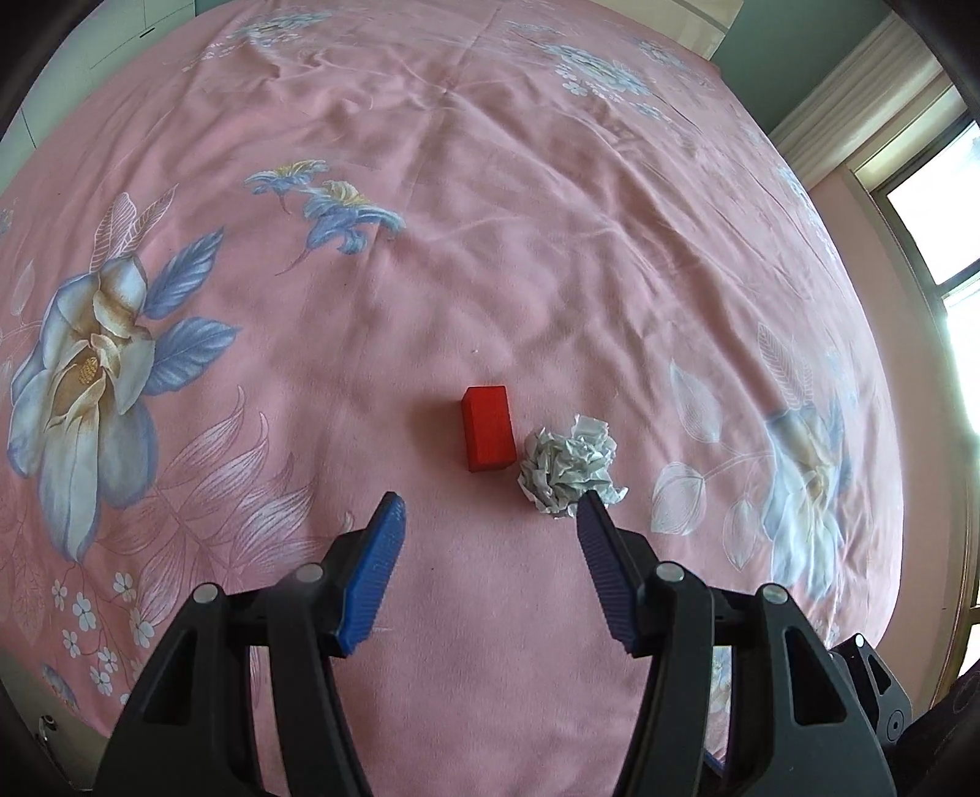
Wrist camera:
| measured depth of the pink floral cover near (314, 222) | 20 centimeters |
| estimated width of the red block near (491, 449) | 2 centimeters |
| true length of the red block near (491, 449) | 4 centimeters |
| measured distance the red block near (491, 449) to the pink floral cover near (314, 222) | 18 centimeters |
